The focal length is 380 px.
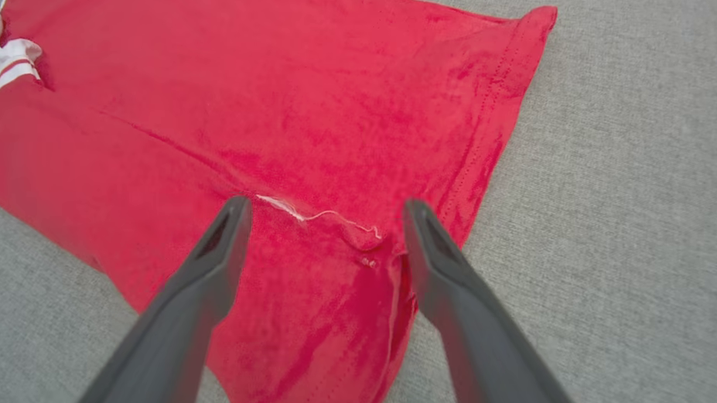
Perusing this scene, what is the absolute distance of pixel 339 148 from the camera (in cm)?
19.9

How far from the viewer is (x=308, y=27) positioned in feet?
0.81

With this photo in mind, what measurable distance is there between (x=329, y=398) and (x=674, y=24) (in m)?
0.29

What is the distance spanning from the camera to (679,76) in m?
0.22

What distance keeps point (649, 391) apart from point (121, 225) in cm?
23.7

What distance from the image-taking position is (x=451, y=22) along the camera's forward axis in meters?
0.24

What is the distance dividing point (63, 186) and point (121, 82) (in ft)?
0.28

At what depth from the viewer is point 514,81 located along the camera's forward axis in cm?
20.7

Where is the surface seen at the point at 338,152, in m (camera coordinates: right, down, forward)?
(-0.011, -0.026, 0.199)

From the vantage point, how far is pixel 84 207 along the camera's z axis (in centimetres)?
19.0

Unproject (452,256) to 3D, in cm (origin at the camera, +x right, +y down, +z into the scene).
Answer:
(2.0, 1.2, 8.9)

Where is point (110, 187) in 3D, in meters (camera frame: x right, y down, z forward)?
(-0.137, -0.007, 0.194)

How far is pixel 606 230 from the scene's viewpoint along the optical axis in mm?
179

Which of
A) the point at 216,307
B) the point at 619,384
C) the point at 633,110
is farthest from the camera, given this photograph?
the point at 633,110

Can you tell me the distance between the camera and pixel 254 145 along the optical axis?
0.20 metres

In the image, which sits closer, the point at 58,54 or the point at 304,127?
the point at 304,127

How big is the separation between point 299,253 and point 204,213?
0.179ft

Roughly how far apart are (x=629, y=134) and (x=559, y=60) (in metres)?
0.06

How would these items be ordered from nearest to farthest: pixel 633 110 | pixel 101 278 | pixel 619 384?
pixel 619 384 < pixel 101 278 < pixel 633 110

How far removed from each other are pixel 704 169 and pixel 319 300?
19.0 cm

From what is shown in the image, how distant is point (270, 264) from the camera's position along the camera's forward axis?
17.0 centimetres

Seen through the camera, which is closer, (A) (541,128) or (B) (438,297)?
(B) (438,297)

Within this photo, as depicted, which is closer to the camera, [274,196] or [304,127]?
[274,196]
